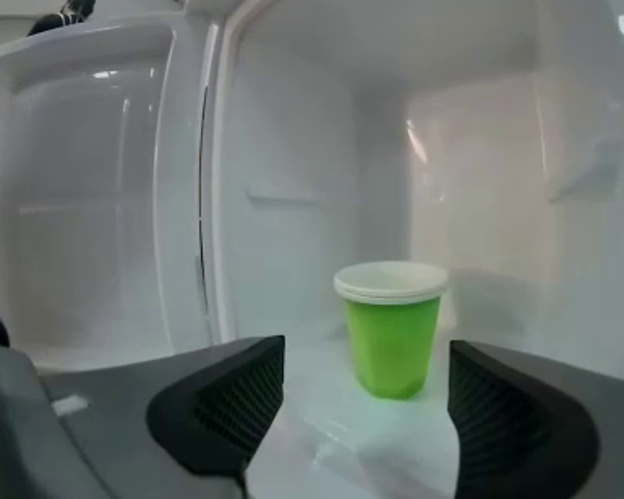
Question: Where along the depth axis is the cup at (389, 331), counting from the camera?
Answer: 0.13 meters

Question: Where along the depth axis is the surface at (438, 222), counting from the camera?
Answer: 0.21 meters

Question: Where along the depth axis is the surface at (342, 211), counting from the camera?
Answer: 0.27 meters

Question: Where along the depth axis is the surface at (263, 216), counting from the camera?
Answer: 0.21 meters

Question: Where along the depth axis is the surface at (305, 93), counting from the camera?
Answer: 0.22 meters

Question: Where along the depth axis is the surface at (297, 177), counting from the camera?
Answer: 0.23 meters

